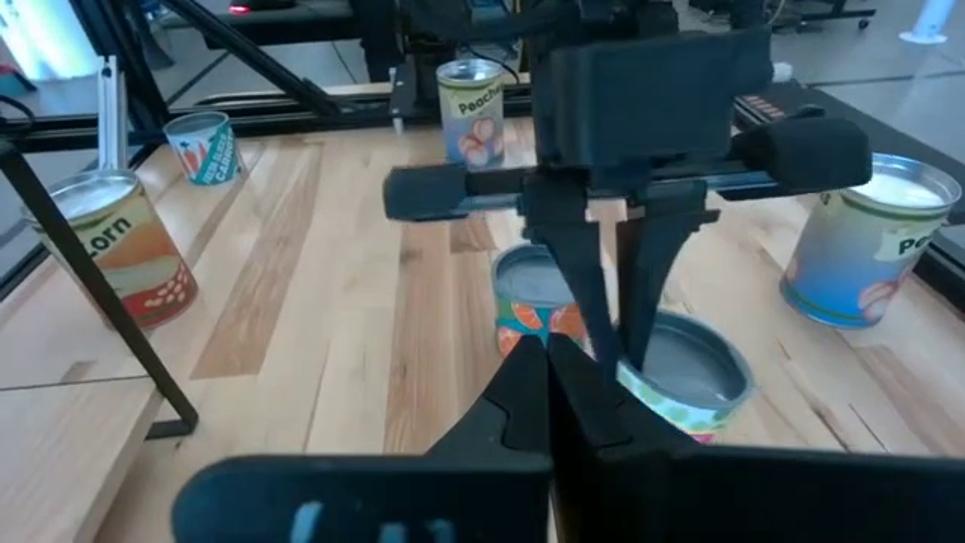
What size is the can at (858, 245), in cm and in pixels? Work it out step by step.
True size ≈ 11.5 cm
Endpoints: (812, 317), (913, 160)
Size in pixels = √((913 - 812)² + (317 - 160)²) = 187 px
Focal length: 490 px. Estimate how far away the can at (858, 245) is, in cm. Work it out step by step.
Depth = focal length × true size / size in pixels = 490 × 11.5 / 187 = 30.1 cm
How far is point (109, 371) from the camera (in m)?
0.324
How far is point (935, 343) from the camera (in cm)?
31.9
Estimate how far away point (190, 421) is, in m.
0.285
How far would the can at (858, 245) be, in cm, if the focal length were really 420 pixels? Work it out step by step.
Depth = focal length × true size / size in pixels = 420 × 11.5 / 187 = 25.8 cm
